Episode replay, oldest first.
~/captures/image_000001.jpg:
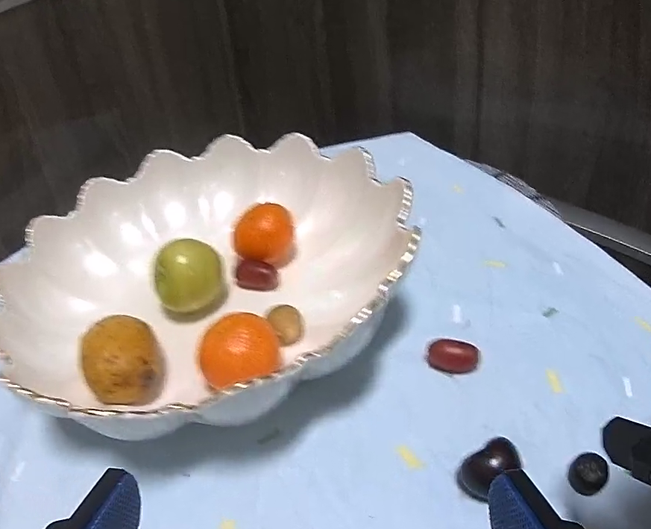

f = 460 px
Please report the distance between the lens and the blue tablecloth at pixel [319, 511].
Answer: 186 mm
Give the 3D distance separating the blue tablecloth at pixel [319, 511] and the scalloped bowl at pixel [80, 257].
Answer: 264 mm
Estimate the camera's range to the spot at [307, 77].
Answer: 602 mm
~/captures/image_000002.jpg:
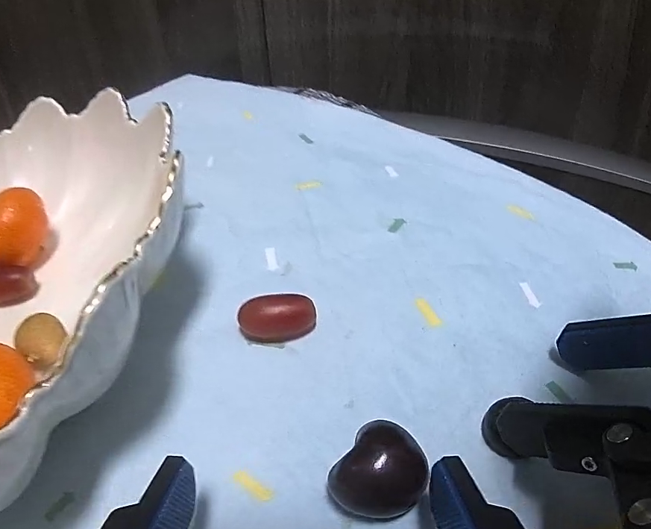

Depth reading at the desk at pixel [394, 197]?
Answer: 243 mm
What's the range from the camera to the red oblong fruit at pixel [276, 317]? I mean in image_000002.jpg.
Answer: 173 mm
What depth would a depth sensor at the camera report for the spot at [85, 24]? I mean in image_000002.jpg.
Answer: 421 mm
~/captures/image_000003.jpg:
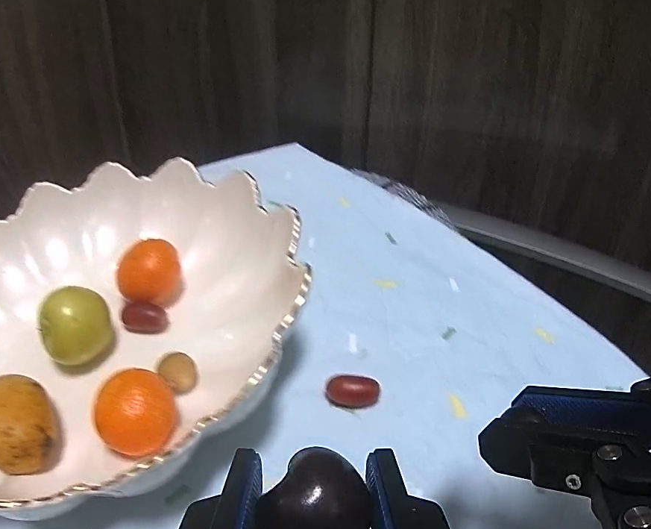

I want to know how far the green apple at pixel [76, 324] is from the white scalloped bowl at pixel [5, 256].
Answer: 127 mm
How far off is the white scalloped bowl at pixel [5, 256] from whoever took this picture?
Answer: 293 mm
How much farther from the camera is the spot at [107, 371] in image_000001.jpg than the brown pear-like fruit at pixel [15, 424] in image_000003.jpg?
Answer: 37 mm
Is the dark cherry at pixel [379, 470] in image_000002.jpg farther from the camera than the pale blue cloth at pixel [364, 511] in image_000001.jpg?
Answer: No
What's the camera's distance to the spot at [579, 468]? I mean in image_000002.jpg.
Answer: 99 mm
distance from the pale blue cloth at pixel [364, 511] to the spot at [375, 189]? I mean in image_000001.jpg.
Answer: 206 mm
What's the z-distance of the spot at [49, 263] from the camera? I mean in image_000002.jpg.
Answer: 214 mm
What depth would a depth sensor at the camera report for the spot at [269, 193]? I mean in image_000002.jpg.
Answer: 254 mm
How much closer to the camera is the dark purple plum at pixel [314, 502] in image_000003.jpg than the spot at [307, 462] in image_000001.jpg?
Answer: 116 mm
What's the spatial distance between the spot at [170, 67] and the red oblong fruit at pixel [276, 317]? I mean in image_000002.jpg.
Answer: 398 mm
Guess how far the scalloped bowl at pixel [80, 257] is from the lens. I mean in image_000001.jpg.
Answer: 325 mm
